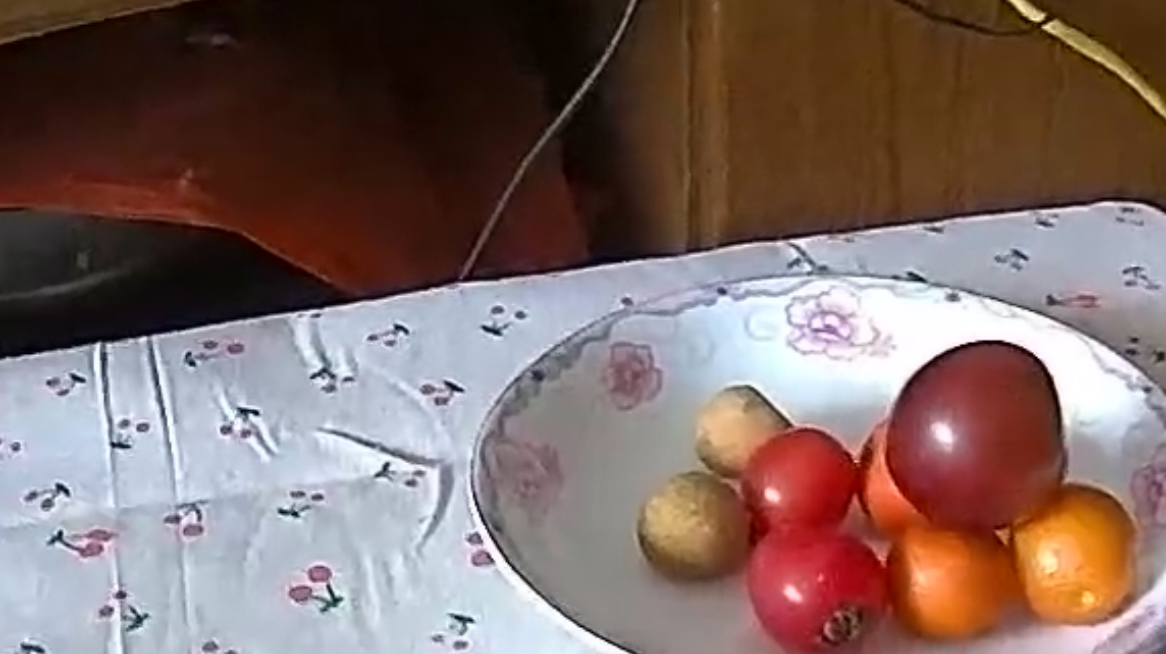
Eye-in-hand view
(1) Two boxes are each made to snugly fit one item, the large dark tomato at (981,420) or the white flowered bowl at (573,449). Which box is made for the large dark tomato at (981,420), the smaller box or the bigger box?
(A) the smaller box
(B) the bigger box
Solution: A
(2) If the white flowered bowl at (573,449) rested centered on top of the small red tomato at (810,577), would it hide the small red tomato at (810,577) from a camera looking straight down?
(A) yes
(B) no
Solution: A
